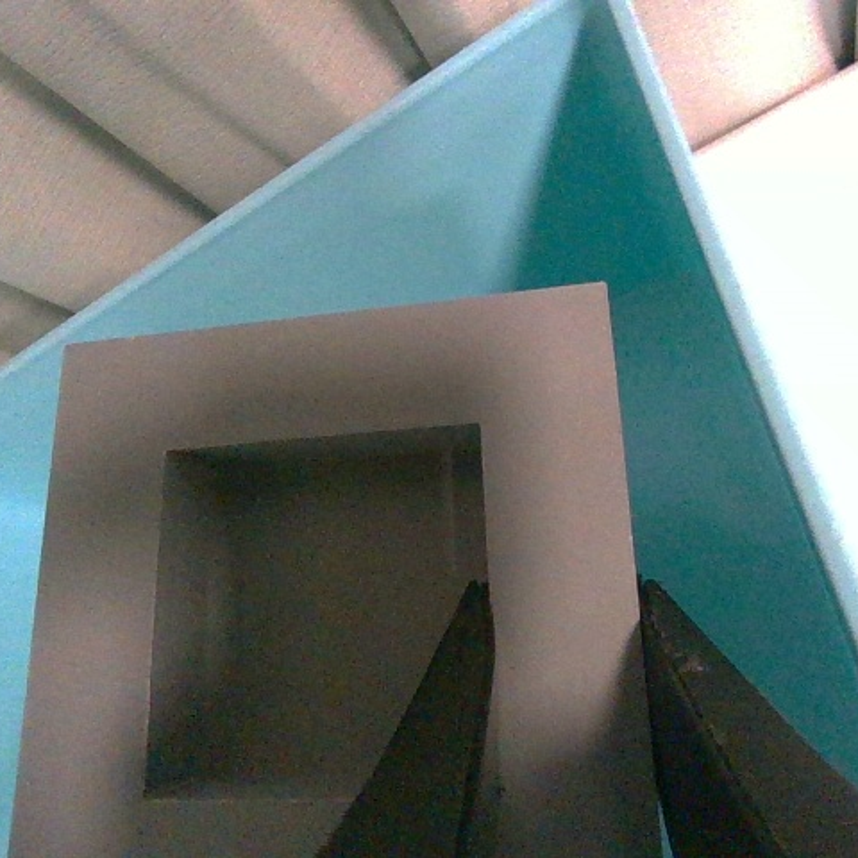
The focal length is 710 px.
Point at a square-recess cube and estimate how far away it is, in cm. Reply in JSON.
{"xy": [281, 496], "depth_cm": 11.3}
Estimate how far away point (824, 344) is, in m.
0.211
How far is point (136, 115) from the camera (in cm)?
19.1
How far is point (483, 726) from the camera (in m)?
0.076
